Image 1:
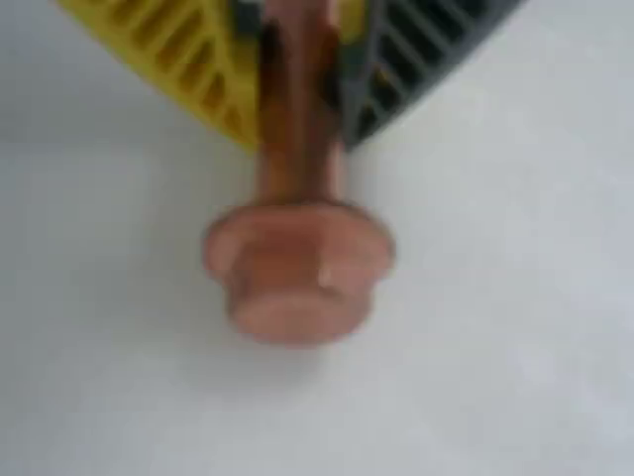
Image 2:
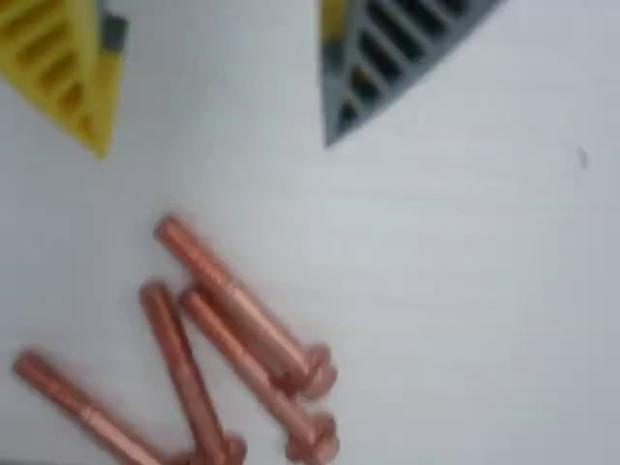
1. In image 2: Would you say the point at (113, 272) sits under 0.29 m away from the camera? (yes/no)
yes
